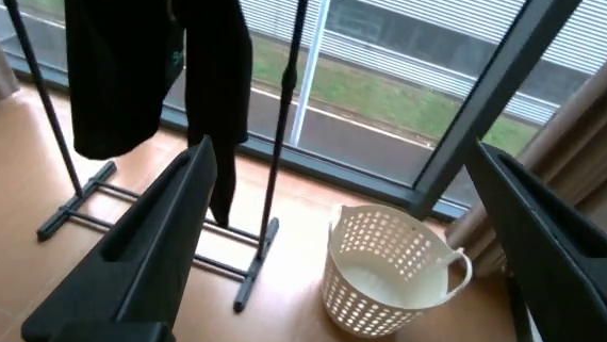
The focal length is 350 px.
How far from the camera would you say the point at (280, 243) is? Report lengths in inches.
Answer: about 56.8 in
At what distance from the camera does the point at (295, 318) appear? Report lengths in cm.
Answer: about 125.2 cm
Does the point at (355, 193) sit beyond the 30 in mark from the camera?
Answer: yes
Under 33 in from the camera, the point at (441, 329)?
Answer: no
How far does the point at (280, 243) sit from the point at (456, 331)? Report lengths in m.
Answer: about 0.788 m
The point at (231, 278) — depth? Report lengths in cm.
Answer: about 129.9 cm
